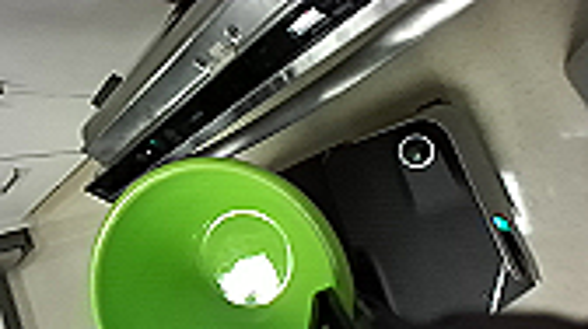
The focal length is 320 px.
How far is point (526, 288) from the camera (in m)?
0.51
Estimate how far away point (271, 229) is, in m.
0.20
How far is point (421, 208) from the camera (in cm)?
50.9
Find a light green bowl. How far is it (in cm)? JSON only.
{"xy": [180, 257], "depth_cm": 20.4}
